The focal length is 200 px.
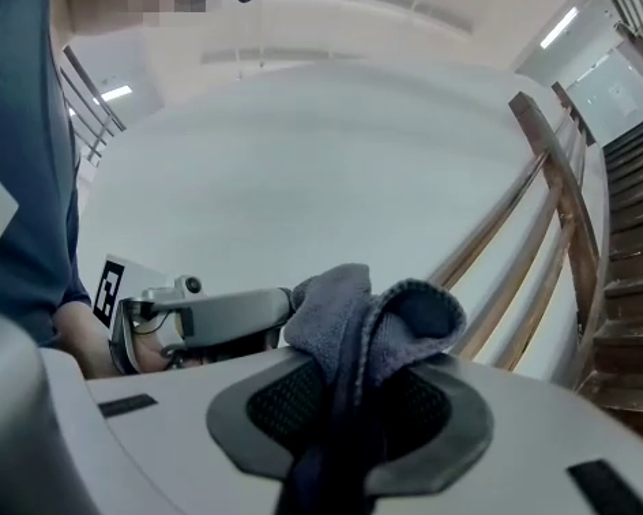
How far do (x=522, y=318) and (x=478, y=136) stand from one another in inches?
31.67

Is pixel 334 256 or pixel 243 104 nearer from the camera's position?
pixel 334 256

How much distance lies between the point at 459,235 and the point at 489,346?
37.3 centimetres

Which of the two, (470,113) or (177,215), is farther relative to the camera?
(470,113)

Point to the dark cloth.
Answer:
(364, 311)

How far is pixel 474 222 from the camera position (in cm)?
58.5

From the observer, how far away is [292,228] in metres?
0.537

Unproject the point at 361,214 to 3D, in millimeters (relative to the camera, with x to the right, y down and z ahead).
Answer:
(111, -121, 560)

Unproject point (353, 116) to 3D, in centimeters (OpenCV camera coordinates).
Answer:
(9.7, -49.8, 62.8)

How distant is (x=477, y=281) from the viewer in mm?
516

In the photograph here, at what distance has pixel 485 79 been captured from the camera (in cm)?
82.0

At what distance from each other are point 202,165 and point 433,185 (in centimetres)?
73.5

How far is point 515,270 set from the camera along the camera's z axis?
0.474m

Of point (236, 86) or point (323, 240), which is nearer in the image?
point (323, 240)

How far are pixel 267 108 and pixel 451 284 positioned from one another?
2.581 ft

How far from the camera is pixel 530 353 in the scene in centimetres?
50.2

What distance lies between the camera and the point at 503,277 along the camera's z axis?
20.58 inches

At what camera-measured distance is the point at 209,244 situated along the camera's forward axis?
1.678ft
